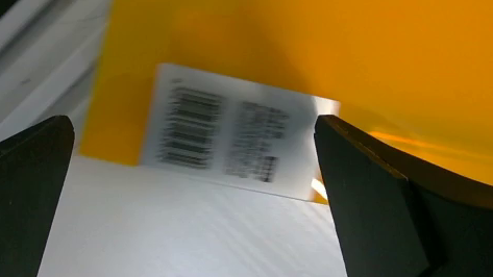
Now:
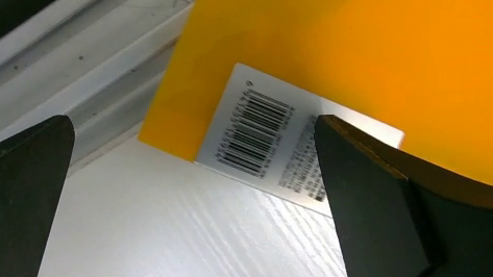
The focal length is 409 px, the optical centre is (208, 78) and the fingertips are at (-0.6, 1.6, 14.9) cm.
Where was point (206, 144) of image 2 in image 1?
[145, 147]
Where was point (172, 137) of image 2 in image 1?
[112, 147]
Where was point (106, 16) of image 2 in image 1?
[42, 36]
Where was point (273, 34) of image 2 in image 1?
[191, 29]
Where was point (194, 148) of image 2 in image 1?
[134, 153]
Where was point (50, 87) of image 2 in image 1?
out of view
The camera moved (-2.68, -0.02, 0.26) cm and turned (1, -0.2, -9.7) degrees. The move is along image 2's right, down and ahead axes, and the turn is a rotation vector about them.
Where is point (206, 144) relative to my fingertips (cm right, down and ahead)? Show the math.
Same point in image 1: (145, 147)
Lens distortion: small
With the camera's turn undone = (145, 147) rotated by (-1, 0.2, 9.7) degrees = (135, 143)
Disparity in x = 135 − 206 = -71 px
Pixels from centre = 135 − 208 = -73 px
Depth = (focal length × move right − pixels from centre × move ahead) / disparity = (409 × (-2.68) − (-73) × 0.26) / (-71) = (-1096.12 − (-18.98)) / (-71) = -1077.14 / (-71) = 15.2 cm
Right of the camera = (x − centre x) × depth / focal length = (206 − 208) × 15.2 / 409 = -0.1 cm
Down from the camera = (y − centre y) × depth / focal length = (144 − 78) × 15.2 / 409 = 2.5 cm
From the fingertips = (right, down, depth) − fingertips = (-0.1, 2.5, 15.2) − (-0.6, 1.6, 14.9) = (0.5, 0.9, 0.3) cm
If I closed now, would that point be between the fingertips? yes
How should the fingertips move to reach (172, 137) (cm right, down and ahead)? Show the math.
Same point in image 1: (112, 147)
Lens distortion: small
With the camera's turn undone = (112, 147) rotated by (-1, 0.2, 9.7) degrees = (102, 137)
Disparity in x = 102 − 172 = -70 px
Pixels from centre = 102 − 208 = -106 px
Depth = (focal length × move right − pixels from centre × move ahead) / disparity = (409 × (-2.68) − (-106) × 0.26) / (-70) = (-1096.12 − (-27.56)) / (-70) = -1068.56 / (-70) = 15.3 cm
Right of the camera = (x − centre x) × depth / focal length = (172 − 208) × 15.3 / 409 = -1.3 cm
Down from the camera = (y − centre y) × depth / focal length = (137 − 78) × 15.3 / 409 = 2.2 cm
From the fingertips = (right, down, depth) − fingertips = (-1.3, 2.2, 15.3) − (-0.6, 1.6, 14.9) = (-0.7, 0.6, 0.4) cm
If I closed now, would that point be between the fingertips? yes
